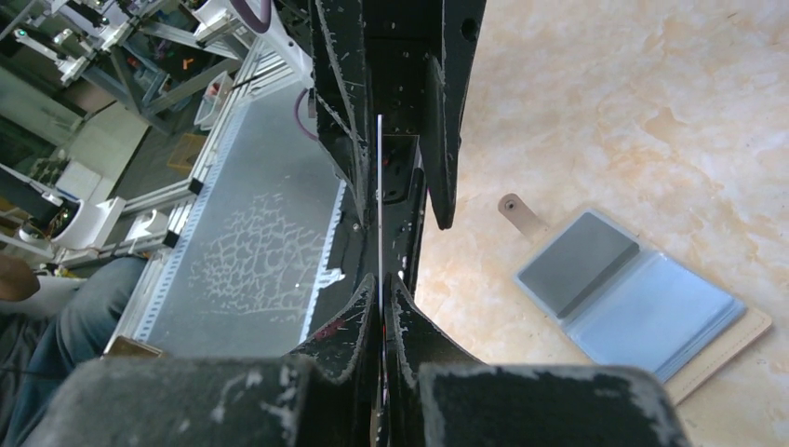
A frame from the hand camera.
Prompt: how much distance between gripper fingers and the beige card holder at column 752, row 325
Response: I'd put it at 0.265 m.

